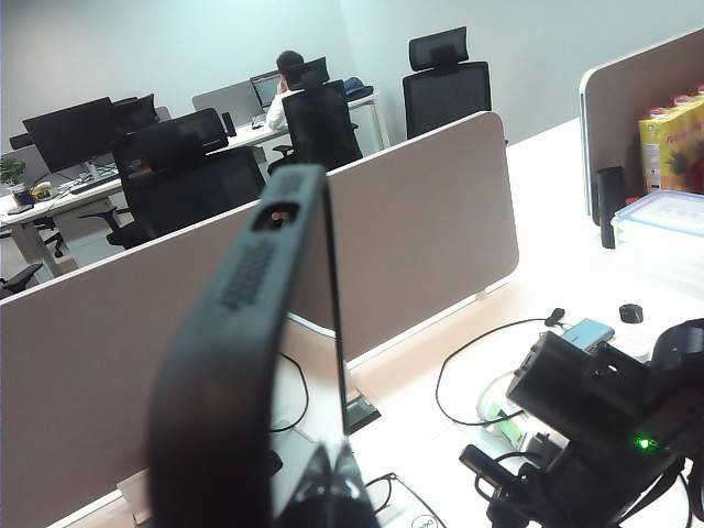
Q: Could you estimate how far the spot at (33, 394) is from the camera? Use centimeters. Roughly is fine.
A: 66
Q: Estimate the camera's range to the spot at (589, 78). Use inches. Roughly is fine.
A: 37
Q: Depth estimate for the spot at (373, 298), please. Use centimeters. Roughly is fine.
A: 86
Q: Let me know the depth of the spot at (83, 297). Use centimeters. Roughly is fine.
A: 65
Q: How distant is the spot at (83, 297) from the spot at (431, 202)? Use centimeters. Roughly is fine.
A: 55
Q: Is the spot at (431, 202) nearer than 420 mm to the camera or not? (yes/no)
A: no
